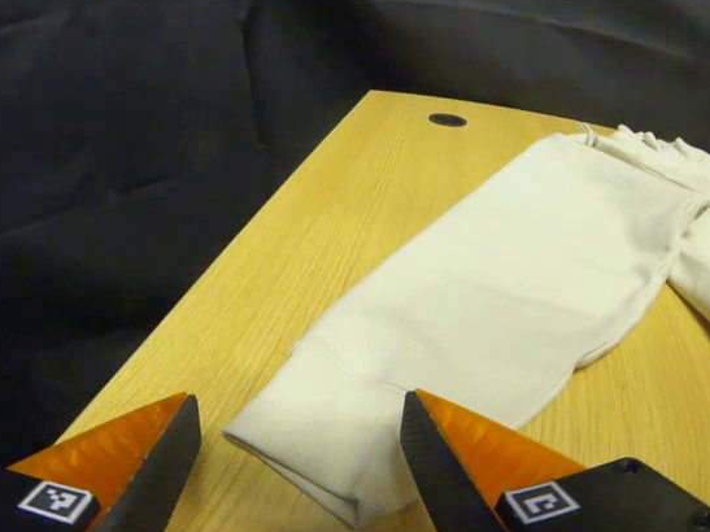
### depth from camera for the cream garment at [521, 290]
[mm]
Looks like 235 millimetres.

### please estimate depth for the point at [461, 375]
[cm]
Maybe 19 centimetres.

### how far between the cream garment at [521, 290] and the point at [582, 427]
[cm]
I get 10 centimetres.

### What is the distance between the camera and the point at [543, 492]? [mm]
Close to 75 millimetres.

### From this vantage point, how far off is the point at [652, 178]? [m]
It's 0.33 metres away.

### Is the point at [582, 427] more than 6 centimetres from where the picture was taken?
yes

